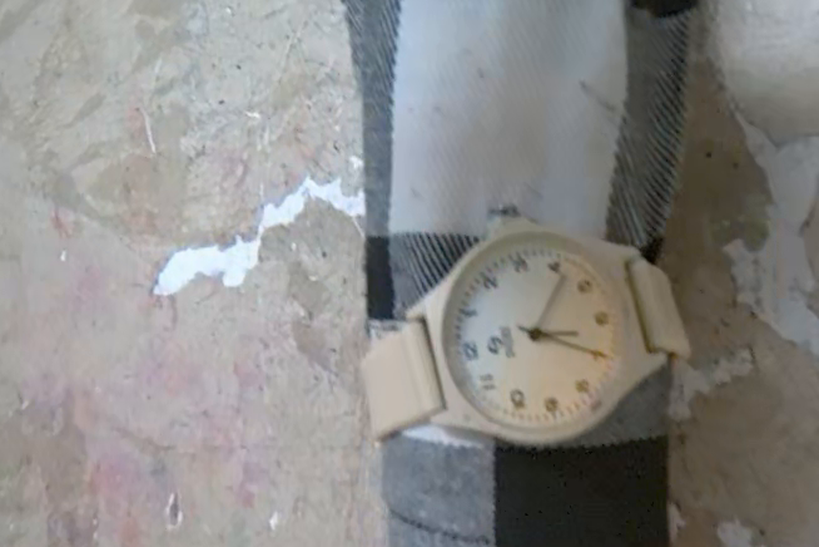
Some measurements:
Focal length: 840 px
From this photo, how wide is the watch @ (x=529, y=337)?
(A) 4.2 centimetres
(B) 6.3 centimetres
A
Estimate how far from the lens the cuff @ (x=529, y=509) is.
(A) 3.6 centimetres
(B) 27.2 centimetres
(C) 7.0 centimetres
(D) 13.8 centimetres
D
